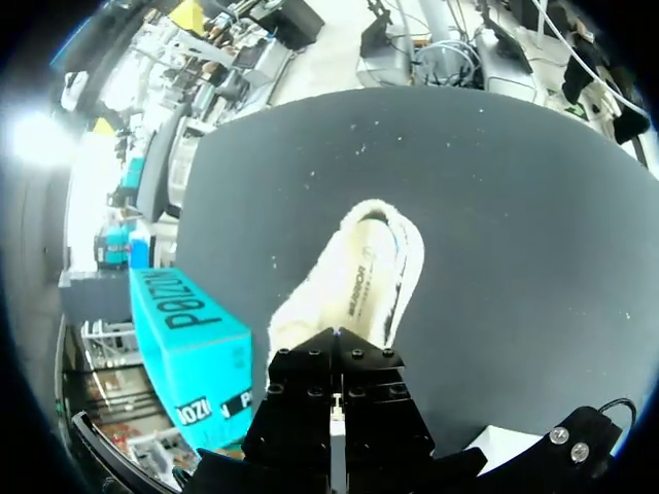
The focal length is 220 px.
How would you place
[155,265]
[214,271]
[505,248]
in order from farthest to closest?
[155,265]
[214,271]
[505,248]

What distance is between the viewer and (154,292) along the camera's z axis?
0.322 metres

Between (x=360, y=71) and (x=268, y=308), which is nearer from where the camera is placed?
(x=268, y=308)

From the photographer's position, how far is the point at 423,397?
0.185 meters

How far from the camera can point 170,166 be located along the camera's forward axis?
2.723 ft

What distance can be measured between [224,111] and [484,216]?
8.344 ft

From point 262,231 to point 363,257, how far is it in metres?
0.189

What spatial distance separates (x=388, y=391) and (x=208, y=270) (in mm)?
438

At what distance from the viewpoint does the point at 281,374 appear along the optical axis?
2.86 inches

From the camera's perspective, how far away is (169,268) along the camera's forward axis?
48.7 cm

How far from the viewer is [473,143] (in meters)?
0.167

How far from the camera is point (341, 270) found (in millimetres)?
181

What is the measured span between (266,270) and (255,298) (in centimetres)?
5.3

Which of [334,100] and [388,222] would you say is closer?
[388,222]

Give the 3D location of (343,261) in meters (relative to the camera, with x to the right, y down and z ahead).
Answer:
(0.006, 0.007, 0.182)

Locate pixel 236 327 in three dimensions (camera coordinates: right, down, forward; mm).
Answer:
(-164, 123, 318)

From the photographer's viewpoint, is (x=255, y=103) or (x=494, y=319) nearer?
(x=494, y=319)

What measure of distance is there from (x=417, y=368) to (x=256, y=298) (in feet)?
0.800

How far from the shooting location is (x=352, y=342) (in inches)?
3.76

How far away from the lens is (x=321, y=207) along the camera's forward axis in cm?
25.5

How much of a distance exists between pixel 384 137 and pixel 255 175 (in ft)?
0.704

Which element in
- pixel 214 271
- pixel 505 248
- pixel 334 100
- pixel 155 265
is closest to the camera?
pixel 505 248

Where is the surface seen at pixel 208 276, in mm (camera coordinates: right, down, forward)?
(-265, 48, 398)
